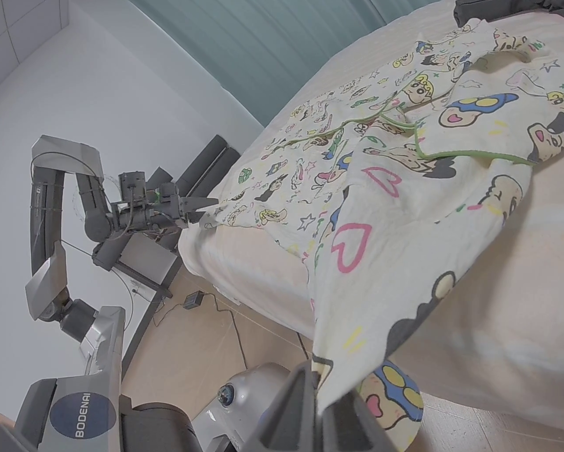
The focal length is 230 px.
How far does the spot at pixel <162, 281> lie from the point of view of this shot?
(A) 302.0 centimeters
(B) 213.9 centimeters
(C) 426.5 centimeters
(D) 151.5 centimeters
B
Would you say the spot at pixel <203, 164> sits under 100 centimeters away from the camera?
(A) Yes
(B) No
B
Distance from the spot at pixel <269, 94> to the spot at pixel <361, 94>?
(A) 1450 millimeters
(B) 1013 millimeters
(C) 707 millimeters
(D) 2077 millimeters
D
